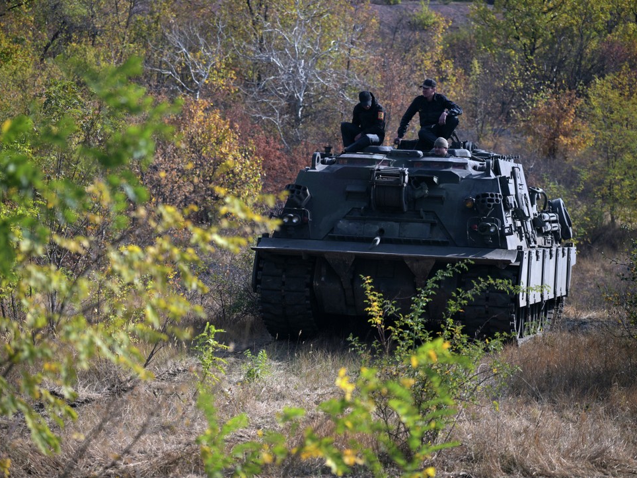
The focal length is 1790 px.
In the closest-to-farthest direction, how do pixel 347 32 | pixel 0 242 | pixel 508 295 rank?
pixel 0 242 → pixel 508 295 → pixel 347 32

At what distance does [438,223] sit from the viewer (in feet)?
66.1

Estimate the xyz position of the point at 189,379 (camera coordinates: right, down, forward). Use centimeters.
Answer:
(-115, 126, 1606)

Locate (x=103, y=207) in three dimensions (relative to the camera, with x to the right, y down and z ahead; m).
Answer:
(-1.99, -0.29, 16.53)

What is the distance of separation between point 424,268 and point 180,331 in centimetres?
1145

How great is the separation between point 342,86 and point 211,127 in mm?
16320

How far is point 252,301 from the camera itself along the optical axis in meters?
24.6

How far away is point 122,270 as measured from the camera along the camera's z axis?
704 cm

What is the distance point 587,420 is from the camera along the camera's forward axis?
1408cm

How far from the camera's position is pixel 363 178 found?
832 inches

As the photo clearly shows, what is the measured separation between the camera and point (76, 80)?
43937 millimetres

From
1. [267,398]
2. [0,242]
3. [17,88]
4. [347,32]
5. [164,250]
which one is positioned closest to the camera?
[0,242]

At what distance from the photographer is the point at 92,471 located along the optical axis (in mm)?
11539

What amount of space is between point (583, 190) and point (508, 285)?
130ft

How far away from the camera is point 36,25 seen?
62.5 metres

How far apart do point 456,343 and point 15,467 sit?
3822mm

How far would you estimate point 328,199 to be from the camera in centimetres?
2094

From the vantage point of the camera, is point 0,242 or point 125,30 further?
point 125,30

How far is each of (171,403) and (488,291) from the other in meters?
5.56

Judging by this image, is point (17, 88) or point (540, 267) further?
point (17, 88)

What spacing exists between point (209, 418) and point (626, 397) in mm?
7990

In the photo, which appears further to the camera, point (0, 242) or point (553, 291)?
point (553, 291)

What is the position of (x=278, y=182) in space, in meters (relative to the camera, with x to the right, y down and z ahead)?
(-1.05, -1.48, 47.03)
